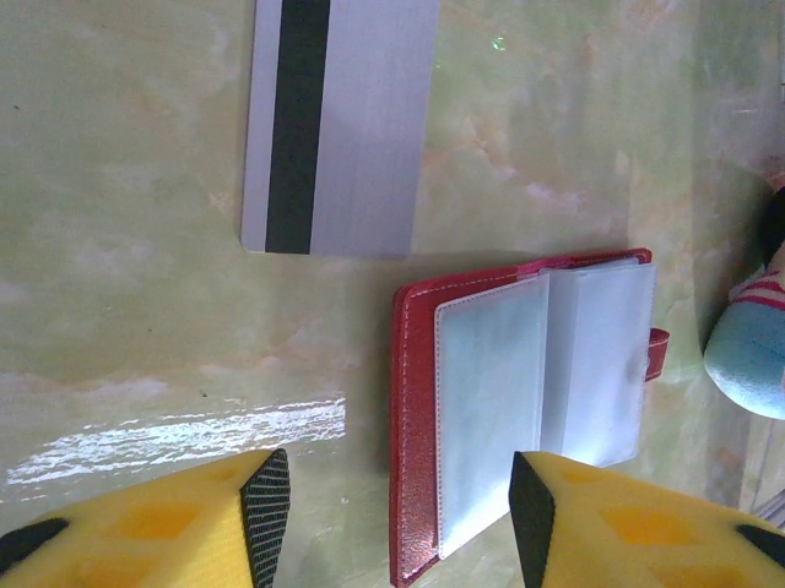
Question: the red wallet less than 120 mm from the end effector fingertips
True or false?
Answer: True.

